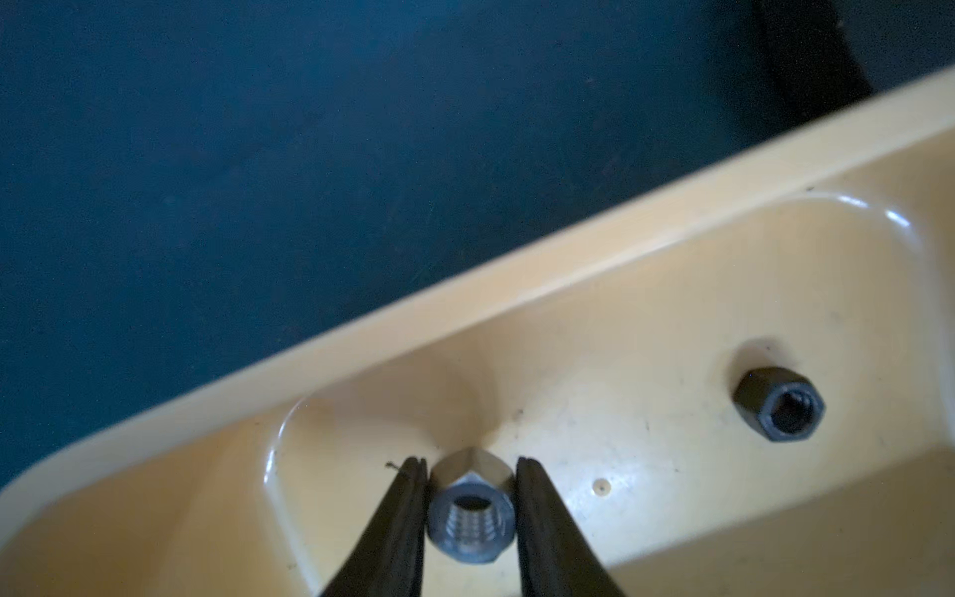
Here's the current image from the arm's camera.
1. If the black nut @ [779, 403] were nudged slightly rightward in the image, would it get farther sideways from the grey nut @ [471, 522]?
yes
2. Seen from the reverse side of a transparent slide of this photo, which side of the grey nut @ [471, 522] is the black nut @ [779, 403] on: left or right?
left
